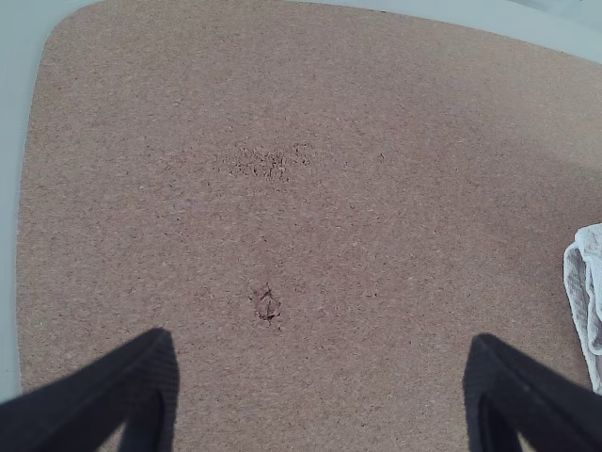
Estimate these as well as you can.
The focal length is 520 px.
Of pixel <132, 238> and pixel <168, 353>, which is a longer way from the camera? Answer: pixel <132, 238>
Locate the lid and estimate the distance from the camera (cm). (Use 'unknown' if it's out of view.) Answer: unknown
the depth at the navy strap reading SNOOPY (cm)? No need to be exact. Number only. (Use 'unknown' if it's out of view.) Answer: unknown
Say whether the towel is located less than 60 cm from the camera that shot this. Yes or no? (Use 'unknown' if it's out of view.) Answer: yes
